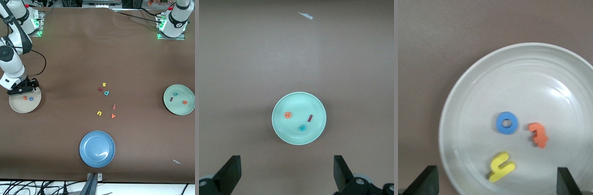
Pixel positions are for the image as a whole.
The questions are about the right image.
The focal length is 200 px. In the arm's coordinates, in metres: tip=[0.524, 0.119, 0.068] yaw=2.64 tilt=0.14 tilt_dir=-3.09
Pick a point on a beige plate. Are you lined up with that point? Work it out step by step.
Beige plate: at (554, 76)
Where the gripper would land: (495, 146)
Error right in the picture: about 0.069 m
Error up in the picture: about 0.081 m
Picture right, in the arm's axes = (cos(yaw), sin(yaw)) = (cos(2.64), sin(2.64)) = (-0.877, 0.481)
Picture up, in the arm's axes = (-sin(yaw), cos(yaw)) = (-0.481, -0.877)
Move = error right * picture right + error up * picture up = 0.069 * (-0.877, 0.481) + 0.081 * (-0.481, -0.877) = (-0.099, -0.038) m
Target = tip + move = (0.524, 0.119) + (-0.099, -0.038) = (0.425, 0.081) m
Length of the move = sqrt((-0.099)^2 + (-0.038)^2) = 0.106 m
Lined up (within 0.02 m)? 0.106 >= 0.02, so no
